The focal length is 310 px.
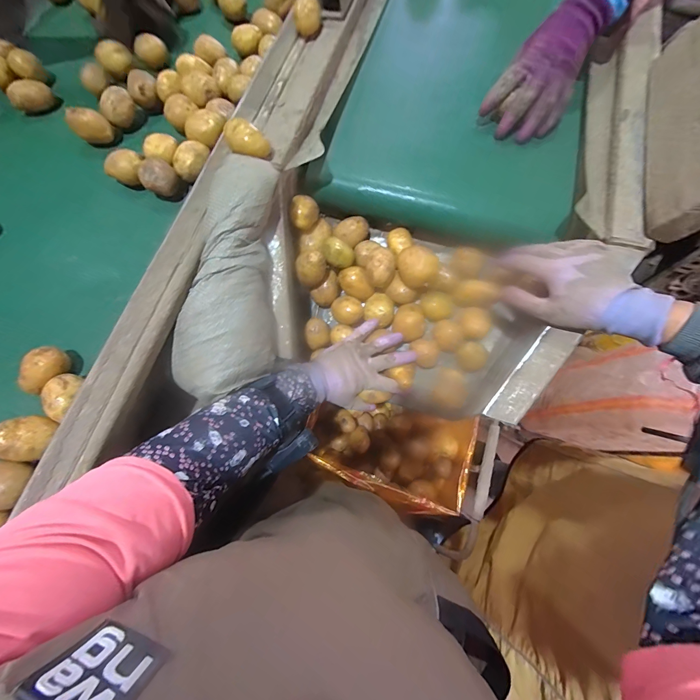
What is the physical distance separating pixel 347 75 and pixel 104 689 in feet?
2.277

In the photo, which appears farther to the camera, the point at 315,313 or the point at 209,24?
the point at 209,24

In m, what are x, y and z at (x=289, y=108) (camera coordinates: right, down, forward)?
(-0.082, -0.332, 0.429)

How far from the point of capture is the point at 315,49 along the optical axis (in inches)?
18.36

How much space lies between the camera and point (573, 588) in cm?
37.7

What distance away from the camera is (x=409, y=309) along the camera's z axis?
1.553 feet

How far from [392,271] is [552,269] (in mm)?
200

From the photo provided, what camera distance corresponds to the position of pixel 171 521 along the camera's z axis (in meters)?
0.236

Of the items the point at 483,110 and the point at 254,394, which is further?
the point at 483,110

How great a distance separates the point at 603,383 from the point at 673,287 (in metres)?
0.569

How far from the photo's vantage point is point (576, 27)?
0.412 metres

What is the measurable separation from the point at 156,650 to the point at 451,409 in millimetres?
424

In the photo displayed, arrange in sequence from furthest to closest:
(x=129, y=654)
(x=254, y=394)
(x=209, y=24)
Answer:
(x=209, y=24) > (x=254, y=394) > (x=129, y=654)

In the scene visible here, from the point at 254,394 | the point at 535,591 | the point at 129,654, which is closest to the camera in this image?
the point at 129,654

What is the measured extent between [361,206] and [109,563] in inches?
18.73

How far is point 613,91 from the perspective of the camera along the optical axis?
444mm

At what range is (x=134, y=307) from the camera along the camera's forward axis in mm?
337

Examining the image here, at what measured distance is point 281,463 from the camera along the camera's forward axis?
0.390 m

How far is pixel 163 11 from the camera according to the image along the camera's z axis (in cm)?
53.5

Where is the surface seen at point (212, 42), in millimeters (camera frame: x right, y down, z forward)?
(-221, -494, 502)

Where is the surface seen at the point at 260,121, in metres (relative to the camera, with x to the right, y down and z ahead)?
(-0.122, -0.312, 0.427)

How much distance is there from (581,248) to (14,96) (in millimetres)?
829

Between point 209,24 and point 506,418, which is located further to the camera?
point 209,24
